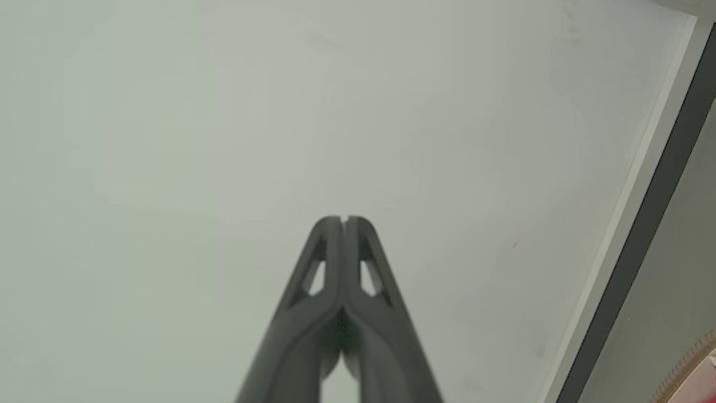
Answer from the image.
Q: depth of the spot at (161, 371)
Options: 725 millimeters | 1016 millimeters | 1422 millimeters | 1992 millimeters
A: 725 millimeters
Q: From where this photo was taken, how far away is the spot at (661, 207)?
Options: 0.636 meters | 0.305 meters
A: 0.636 meters
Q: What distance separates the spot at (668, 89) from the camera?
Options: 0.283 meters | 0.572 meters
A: 0.572 meters
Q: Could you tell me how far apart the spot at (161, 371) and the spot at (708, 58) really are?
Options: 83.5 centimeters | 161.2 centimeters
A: 83.5 centimeters
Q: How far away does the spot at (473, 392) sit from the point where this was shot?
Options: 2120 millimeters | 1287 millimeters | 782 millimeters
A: 782 millimeters
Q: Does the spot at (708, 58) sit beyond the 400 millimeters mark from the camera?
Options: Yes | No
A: Yes
